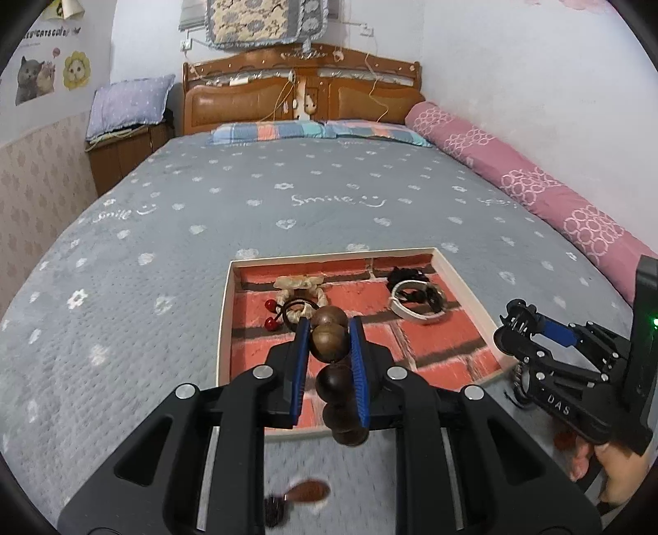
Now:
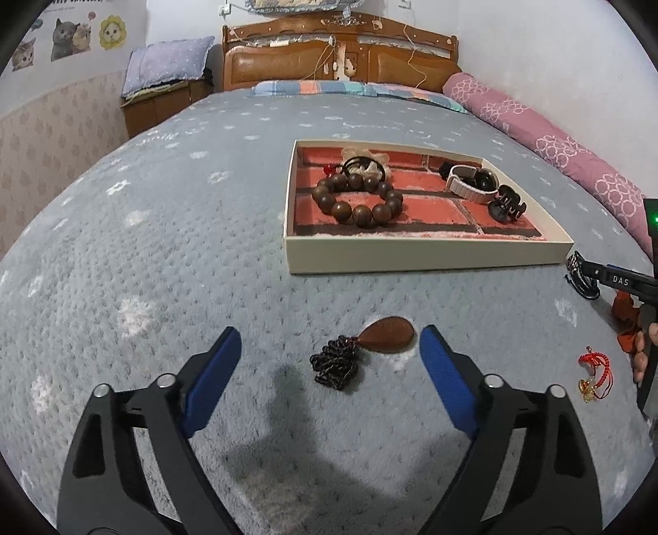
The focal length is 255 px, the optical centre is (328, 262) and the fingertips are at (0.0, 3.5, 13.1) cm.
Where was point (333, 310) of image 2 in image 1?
[264, 471]
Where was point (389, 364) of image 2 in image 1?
[308, 510]
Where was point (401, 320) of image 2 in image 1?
[318, 483]
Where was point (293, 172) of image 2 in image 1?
[227, 310]
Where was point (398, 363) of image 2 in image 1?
[314, 509]
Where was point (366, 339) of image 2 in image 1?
[289, 498]
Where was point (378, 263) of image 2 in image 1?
[300, 436]
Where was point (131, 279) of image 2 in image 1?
[112, 432]
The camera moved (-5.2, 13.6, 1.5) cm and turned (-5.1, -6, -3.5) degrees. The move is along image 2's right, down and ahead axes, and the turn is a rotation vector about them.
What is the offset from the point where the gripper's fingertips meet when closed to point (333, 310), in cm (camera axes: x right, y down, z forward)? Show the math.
In image 1: (264, 471)
Lens distortion: too large to triangulate
Depth by eye ≈ 17.0 cm
Right of the camera = (x − centre x) × depth ÷ focal length = (333 − 328) × 17.0 ÷ 255 = 0.3 cm
Down from the camera = (y − centre y) × depth ÷ focal length = (310 − 262) × 17.0 ÷ 255 = 3.2 cm
Offset = (right, down, depth) − fingertips = (0.3, 3.2, 17.0) − (0.0, 3.5, 13.1) = (0.3, -0.3, 3.9) cm
Would the fingertips close on that exact spot? no
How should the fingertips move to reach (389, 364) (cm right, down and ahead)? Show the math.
In image 1: (308, 510)
Lens distortion: too large to triangulate
Depth by eye ≈ 14.2 cm
Right of the camera ≈ 3.7 cm
Down from the camera ≈ 6.2 cm
Offset = (right, down, depth) − fingertips = (3.7, 6.2, 14.2) − (0.0, 3.5, 13.1) = (3.7, 2.7, 1.1) cm
Would the fingertips close on that exact spot? no
